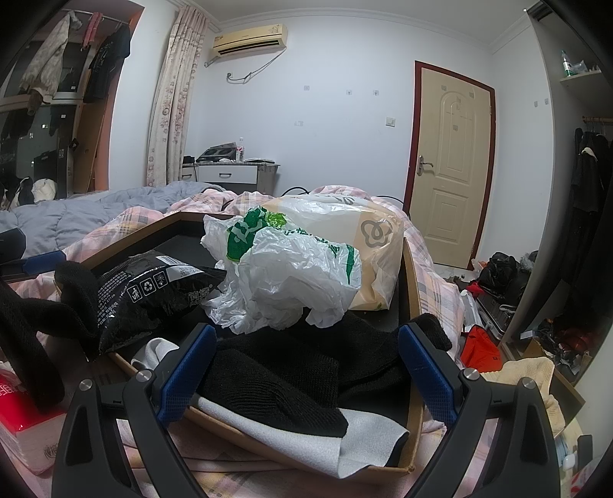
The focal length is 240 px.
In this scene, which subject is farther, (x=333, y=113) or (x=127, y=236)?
(x=333, y=113)

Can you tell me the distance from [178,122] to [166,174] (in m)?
0.443

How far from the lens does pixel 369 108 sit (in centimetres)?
171.8

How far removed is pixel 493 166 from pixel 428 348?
8.256 ft

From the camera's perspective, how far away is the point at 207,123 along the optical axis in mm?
1974

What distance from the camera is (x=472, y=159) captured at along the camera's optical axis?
5.361 feet

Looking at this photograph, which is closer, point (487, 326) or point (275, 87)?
point (487, 326)

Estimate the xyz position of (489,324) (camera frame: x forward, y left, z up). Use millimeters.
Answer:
(801, -860, -300)

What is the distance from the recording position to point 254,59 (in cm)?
166.5

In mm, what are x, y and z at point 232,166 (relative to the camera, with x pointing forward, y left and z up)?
(1735, 540, 725)

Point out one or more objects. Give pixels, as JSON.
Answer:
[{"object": "pale grey cloth", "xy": [364, 441]}, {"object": "black floor", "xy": [385, 316]}, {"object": "black knitted sock", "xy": [276, 387]}, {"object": "beige printed bag", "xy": [379, 245]}]

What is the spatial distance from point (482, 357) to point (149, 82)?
2.581 m

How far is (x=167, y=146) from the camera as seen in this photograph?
151.2 centimetres

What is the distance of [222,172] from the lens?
5.770 feet

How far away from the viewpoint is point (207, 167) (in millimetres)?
1750

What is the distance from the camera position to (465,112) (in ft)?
4.854

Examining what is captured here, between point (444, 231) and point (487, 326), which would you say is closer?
point (487, 326)

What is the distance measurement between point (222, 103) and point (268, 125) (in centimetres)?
56.1
